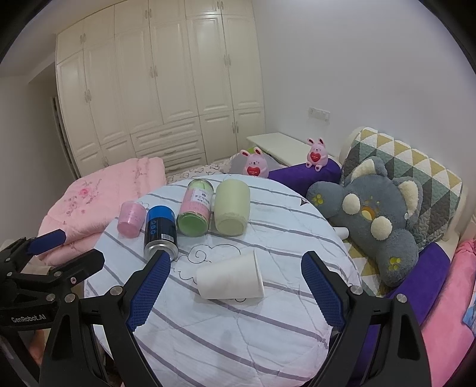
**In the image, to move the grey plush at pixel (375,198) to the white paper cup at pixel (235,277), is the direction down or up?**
down

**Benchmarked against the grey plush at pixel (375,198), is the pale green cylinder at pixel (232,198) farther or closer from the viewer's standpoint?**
closer

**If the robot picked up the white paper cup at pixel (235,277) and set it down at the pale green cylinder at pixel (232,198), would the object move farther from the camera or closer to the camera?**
farther

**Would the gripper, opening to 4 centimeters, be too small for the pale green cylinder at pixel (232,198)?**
yes

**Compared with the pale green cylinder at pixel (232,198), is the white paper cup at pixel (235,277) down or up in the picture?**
down

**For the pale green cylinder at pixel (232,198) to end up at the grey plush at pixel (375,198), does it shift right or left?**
right

